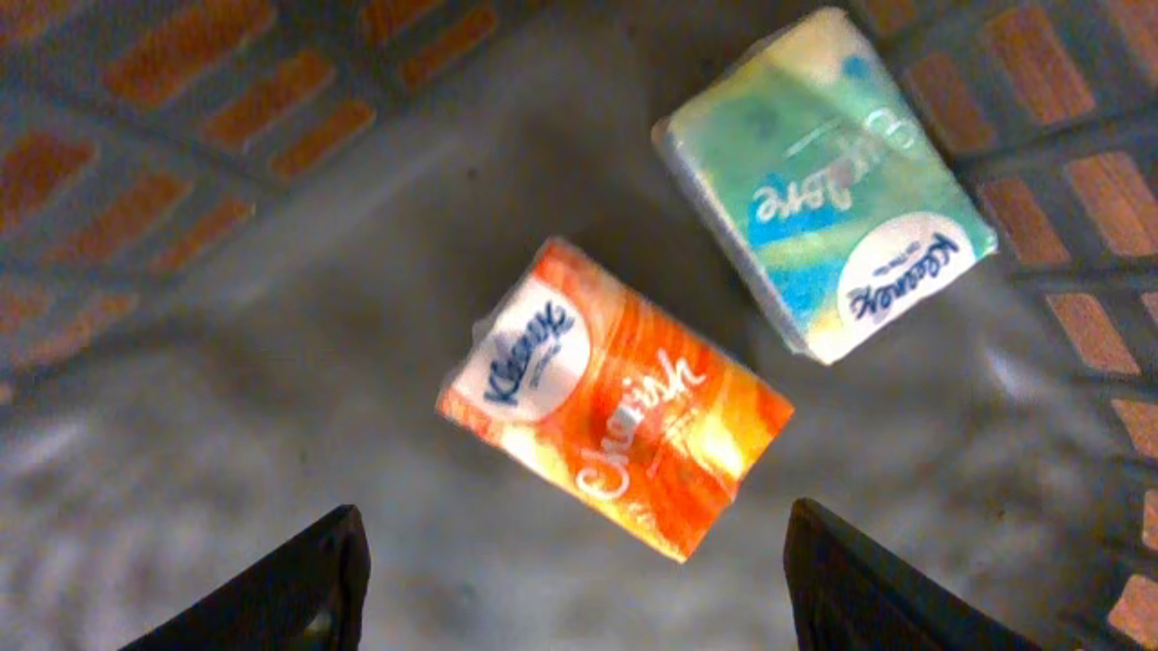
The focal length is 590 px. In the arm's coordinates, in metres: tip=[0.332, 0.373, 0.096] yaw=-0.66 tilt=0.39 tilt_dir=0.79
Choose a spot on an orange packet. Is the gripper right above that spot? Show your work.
Orange packet: at (592, 389)
Where the gripper would land: (566, 457)
Offset right in the picture ≈ 0.006 m
Offset up in the picture ≈ 0.016 m
Picture right, in the arm's axes = (cos(yaw), sin(yaw)) = (cos(-0.66), sin(-0.66)) = (0.790, -0.613)
Picture up, in the arm's axes = (-sin(yaw), cos(yaw)) = (0.613, 0.790)
Move = offset right · picture right + offset up · picture up = 0.006 · (0.790, -0.613) + 0.016 · (0.613, 0.790) = (0.015, 0.009) m
Goal = tip + move = (0.332, 0.373) + (0.015, 0.009) = (0.347, 0.382) m
Length of the move = √(0.015² + 0.009²) = 0.017 m
Lined up (within 0.02 m)? 0.017 < 0.02, so yes
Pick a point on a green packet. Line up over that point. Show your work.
Green packet: at (838, 210)
Where the gripper would land: (566, 457)
Offset right in the picture ≈ 0.065 m
Offset up in the picture ≈ 0.059 m
Picture right, in the arm's axes = (cos(yaw), sin(yaw)) = (cos(-0.66), sin(-0.66)) = (0.790, -0.613)
Picture up, in the arm's axes = (-sin(yaw), cos(yaw)) = (0.613, 0.790)
Move = offset right · picture right + offset up · picture up = 0.065 · (0.790, -0.613) + 0.059 · (0.613, 0.790) = (0.088, 0.007) m
Goal = tip + move = (0.332, 0.373) + (0.088, 0.007) = (0.420, 0.380) m
Length of the move = √(0.088² + 0.007²) = 0.088 m
Already lined up (within 0.02 m)? 0.088 ≥ 0.02, so no
